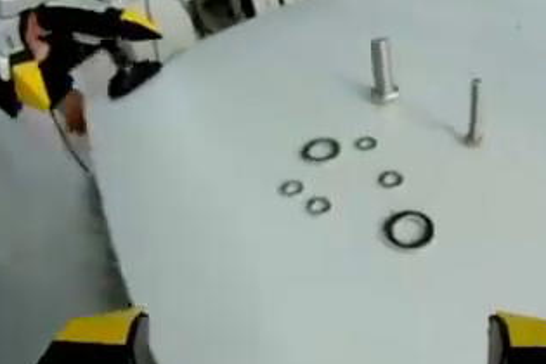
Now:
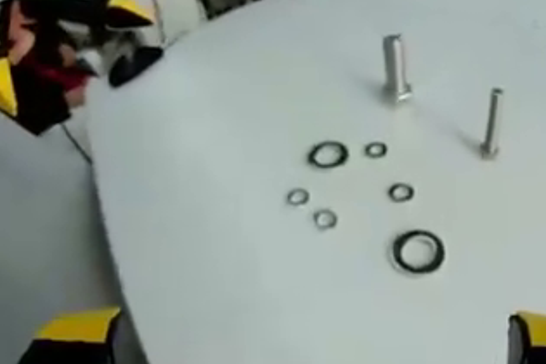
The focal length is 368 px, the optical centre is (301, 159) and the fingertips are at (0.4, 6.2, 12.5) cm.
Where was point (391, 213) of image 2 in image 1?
[382, 197]
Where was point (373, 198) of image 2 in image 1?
[364, 185]
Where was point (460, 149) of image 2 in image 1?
[446, 140]
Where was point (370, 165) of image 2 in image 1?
[360, 157]
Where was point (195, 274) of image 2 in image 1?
[196, 262]
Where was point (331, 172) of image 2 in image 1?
[324, 164]
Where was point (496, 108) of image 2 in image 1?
[477, 99]
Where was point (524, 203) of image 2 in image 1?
[507, 183]
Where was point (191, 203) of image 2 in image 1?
[191, 199]
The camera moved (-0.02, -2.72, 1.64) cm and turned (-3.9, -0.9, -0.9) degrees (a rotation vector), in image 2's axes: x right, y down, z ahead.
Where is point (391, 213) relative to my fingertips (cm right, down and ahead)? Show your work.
Same point in image 1: (382, 197)
Lens distortion: small
With the camera's turn undone = (382, 197) rotated by (3.9, 0.9, 0.9) degrees = (387, 173)
Parallax in y = 173 - 213 = -40 px
Pixels from centre = 173 - 159 = 14 px
Depth = (focal length * move down - pixels from centre * move ahead) / parallax = (368 * (-2.72) - 14 * 1.64) / (-40) = (-1000.96 - 22.96) / (-40) = -1023.92 / (-40) = 25.6 cm
Right of the camera: about 6.4 cm
Down from the camera: about 3.9 cm
Offset = (right, down, depth) - fingertips = (6.4, 3.9, 25.6) - (0.4, 6.2, 12.5) = (6.0, -2.3, 13.1) cm
If I closed now, would that point be between the fingertips? no
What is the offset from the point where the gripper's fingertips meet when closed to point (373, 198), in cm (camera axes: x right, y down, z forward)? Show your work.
Same point in image 1: (364, 185)
Lens distortion: small
With the camera's turn undone = (364, 185) rotated by (3.9, 0.9, 0.9) degrees = (370, 161)
Parallax in y = 161 - 198 = -37 px
Pixels from centre = 161 - 159 = 2 px
Depth = (focal length * move down - pixels from centre * move ahead) / parallax = (368 * (-2.72) - 2 * 1.64) / (-37) = (-1000.96 - 3.28) / (-37) = -1004.24 / (-37) = 27.1 cm
Right of the camera = (x - centre x) * depth / focal length = (373 - 301) * 27.1 / 368 = 5.3 cm
Down from the camera = (y - centre y) * depth / focal length = (198 - 159) * 27.1 / 368 = 2.9 cm
Offset = (right, down, depth) - fingertips = (5.3, 2.9, 27.1) - (0.4, 6.2, 12.5) = (4.9, -3.3, 14.6) cm
If I closed now, would that point be between the fingertips? no
